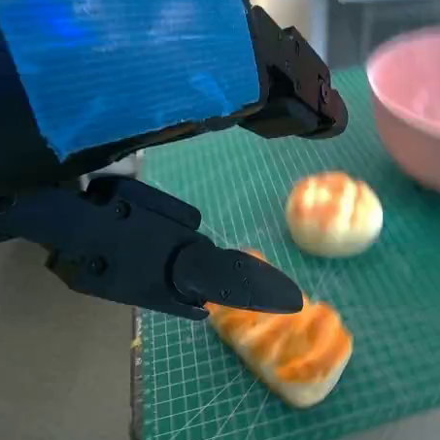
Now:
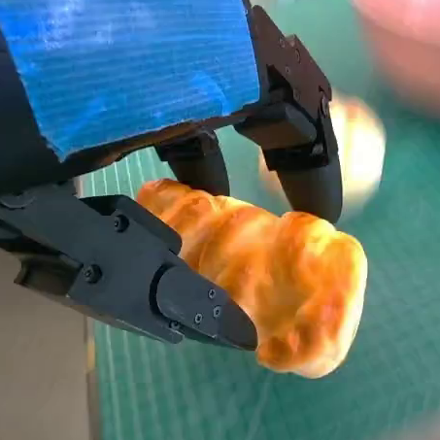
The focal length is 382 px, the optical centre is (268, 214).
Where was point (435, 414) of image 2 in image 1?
[396, 426]
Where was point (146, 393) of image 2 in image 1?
[175, 383]
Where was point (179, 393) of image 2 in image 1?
[201, 386]
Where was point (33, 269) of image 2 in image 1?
on the gripper
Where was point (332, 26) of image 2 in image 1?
[353, 108]
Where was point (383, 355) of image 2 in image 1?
[362, 377]
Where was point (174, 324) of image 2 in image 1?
on the gripper
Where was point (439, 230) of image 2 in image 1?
[418, 287]
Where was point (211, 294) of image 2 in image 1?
on the gripper
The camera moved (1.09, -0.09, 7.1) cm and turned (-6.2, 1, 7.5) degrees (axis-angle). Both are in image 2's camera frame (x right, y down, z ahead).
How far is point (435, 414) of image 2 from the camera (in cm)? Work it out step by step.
In image 1: (396, 426)
Lens distortion: small
Corrected for the turn = (396, 426) rotated by (6.2, -1, -7.5) degrees = (405, 357)
Parallax in y = 357 - 414 = -57 px
Pixels from centre = 357 - 214 = 143 px
Depth = (focal length · move down - pixels from centre · move ahead) / parallax = (382 · (-0.09) - 143 · 7.1) / (-57) = (-34.38 - 1015.3) / (-57) = -1049.68 / (-57) = 18.4 cm
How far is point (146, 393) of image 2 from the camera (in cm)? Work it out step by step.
In image 1: (175, 383)
Lens distortion: small
Corrected for the turn = (175, 383) rotated by (6.2, -1, -7.5) degrees = (191, 347)
Parallax in y = 347 - 393 = -46 px
Pixels from centre = 347 - 214 = 133 px
Depth = (focal length · move down - pixels from centre · move ahead) / parallax = (382 · (-0.09) - 133 · 7.1) / (-46) = (-34.38 - 944.3) / (-46) = -978.68 / (-46) = 21.3 cm
